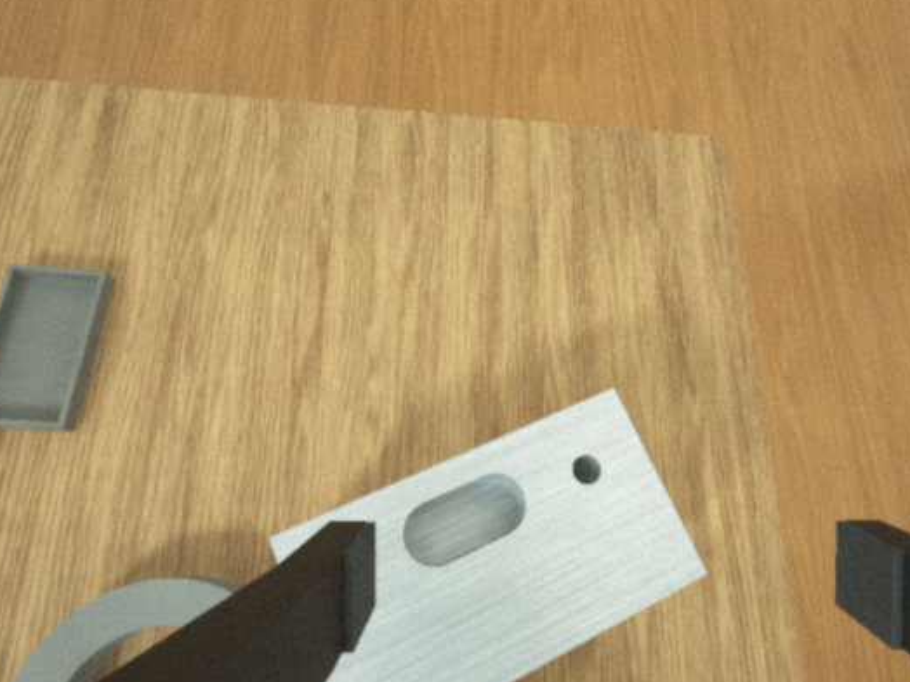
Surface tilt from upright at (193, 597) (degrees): 90
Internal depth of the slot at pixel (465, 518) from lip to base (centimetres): 3.2
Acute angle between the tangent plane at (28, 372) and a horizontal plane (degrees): 0
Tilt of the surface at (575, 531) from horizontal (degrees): 0
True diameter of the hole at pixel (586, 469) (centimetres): 1.3
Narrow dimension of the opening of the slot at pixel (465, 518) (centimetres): 2.7
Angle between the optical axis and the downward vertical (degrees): 19
